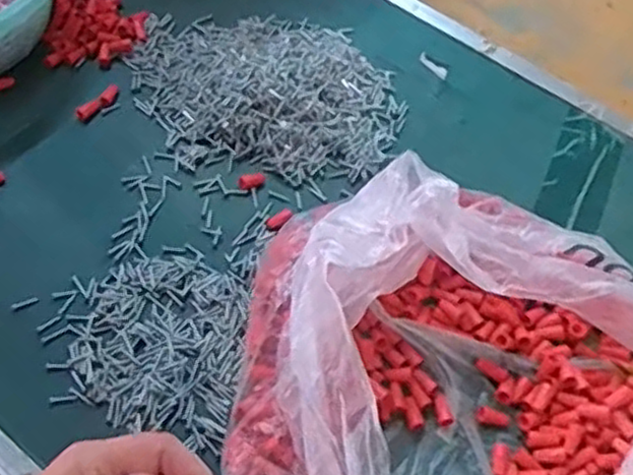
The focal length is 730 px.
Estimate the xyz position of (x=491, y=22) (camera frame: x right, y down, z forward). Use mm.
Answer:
(447, -552, 1876)

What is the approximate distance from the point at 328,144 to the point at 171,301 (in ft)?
0.683

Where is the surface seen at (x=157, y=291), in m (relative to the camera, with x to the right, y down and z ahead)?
(-0.128, 0.043, 0.587)

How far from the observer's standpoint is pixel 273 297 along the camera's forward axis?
0.568 m

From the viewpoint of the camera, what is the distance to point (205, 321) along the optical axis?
58.2cm

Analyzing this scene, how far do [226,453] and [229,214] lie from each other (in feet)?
0.660

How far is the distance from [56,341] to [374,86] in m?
0.380

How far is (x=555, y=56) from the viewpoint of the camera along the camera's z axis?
187.7 centimetres

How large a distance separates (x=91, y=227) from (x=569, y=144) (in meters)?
0.458

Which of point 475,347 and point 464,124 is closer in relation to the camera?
point 475,347

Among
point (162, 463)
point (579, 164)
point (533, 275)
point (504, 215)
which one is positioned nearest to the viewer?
point (162, 463)

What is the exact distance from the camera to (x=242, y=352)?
571 millimetres

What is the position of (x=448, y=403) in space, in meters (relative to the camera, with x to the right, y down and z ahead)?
(0.099, 0.124, 0.582)

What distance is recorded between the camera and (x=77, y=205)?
0.614 metres

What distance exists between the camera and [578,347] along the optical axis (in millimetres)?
614

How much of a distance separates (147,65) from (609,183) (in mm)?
453

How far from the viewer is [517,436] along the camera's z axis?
0.582 metres

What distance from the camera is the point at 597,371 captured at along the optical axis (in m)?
0.601

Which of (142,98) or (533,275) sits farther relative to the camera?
(142,98)

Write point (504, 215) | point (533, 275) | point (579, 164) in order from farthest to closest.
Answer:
point (579, 164), point (504, 215), point (533, 275)

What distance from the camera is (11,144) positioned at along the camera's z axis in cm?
63.1

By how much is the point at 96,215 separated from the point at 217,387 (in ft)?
0.585

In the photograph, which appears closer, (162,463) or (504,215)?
(162,463)
